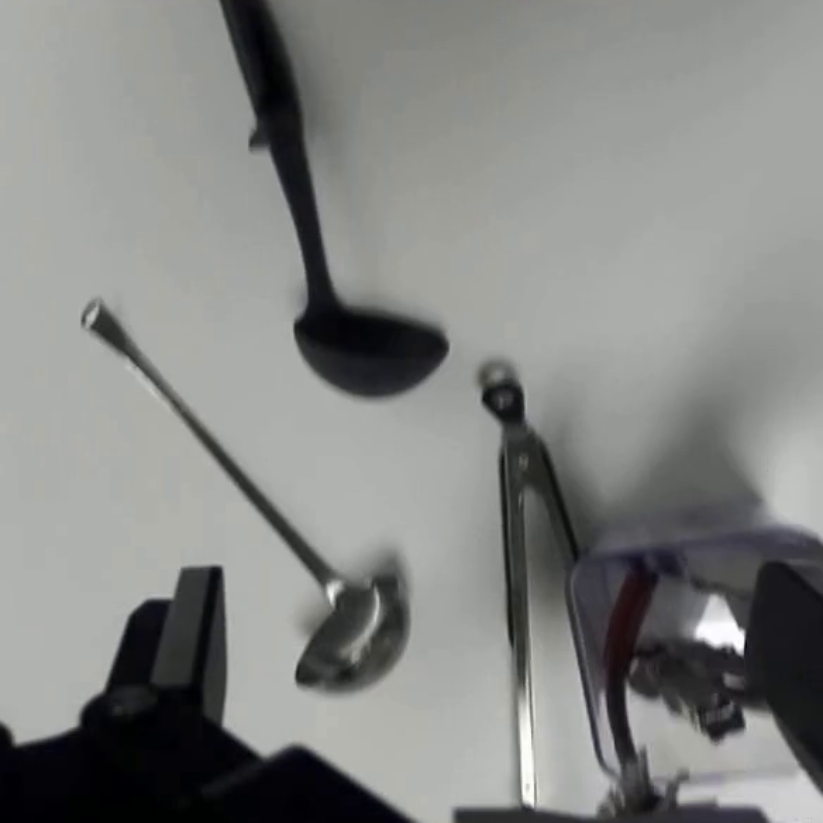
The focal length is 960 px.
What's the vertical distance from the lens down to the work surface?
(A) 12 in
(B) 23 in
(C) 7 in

B

